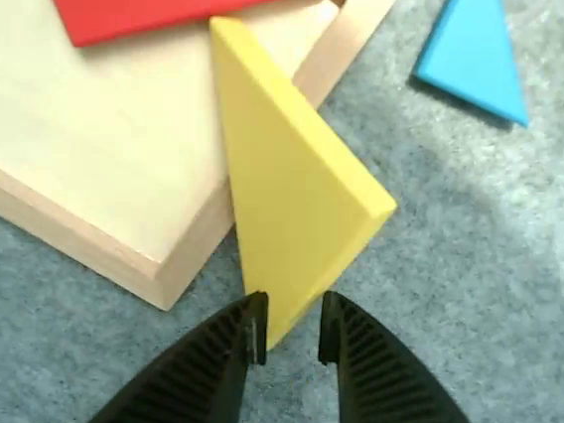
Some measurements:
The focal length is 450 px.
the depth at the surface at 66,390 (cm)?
The camera is 17.9 cm from the surface at 66,390.
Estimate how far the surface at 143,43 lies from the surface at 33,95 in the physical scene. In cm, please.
Just about 3.7 cm.
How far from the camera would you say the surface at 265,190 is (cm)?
It's 11.8 cm away.
